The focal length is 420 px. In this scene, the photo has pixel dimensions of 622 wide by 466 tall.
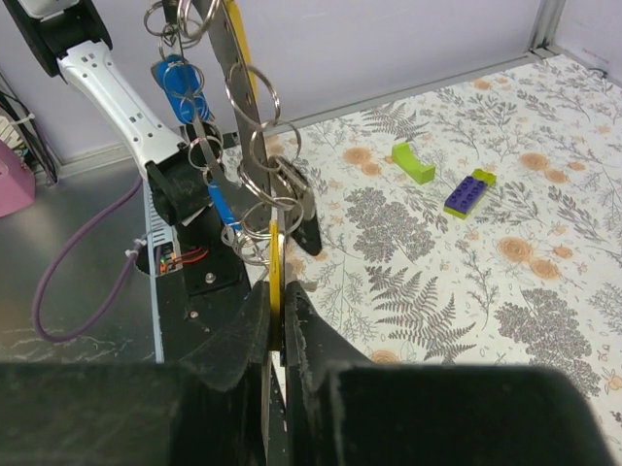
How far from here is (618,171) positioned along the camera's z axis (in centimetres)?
63.1

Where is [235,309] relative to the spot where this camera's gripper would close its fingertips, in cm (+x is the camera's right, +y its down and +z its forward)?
(-8.4, 7.6, 37.5)

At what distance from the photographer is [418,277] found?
539 millimetres

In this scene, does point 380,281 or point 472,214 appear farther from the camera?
point 472,214

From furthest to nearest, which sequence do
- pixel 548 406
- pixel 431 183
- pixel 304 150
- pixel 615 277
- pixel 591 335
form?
1. pixel 304 150
2. pixel 431 183
3. pixel 615 277
4. pixel 591 335
5. pixel 548 406

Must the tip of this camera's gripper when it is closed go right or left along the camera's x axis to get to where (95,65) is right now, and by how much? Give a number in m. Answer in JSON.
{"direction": "left", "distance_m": 0.248}

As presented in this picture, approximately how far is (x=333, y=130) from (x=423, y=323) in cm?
40.0

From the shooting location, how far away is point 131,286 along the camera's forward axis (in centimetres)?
56.3

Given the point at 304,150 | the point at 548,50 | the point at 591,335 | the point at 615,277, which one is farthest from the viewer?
the point at 548,50

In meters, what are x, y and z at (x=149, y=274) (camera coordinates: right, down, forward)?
(-0.228, 0.058, 0.575)

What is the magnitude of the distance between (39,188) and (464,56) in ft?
2.910

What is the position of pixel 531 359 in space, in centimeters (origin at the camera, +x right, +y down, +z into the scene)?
(23.3, 13.5, 45.9)

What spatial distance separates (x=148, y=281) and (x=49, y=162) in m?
0.366

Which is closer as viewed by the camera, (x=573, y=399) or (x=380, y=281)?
(x=573, y=399)

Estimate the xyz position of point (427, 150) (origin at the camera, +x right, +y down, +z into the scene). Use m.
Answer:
(0.187, -0.133, 0.700)

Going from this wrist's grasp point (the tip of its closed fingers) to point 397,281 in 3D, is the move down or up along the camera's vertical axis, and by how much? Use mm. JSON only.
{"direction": "down", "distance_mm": 41}

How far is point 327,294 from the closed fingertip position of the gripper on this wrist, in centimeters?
39.0

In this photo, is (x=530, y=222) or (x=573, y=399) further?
(x=530, y=222)

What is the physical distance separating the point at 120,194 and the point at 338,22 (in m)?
0.496

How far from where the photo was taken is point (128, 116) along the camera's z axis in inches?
19.35

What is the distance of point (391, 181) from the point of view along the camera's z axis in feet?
2.160

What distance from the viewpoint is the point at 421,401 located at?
0.104 feet

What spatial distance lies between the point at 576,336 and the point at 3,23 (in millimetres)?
868

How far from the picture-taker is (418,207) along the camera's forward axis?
0.618m

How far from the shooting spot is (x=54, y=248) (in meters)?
0.627

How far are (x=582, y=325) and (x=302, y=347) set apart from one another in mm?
501

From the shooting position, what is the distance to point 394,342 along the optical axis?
0.484 m
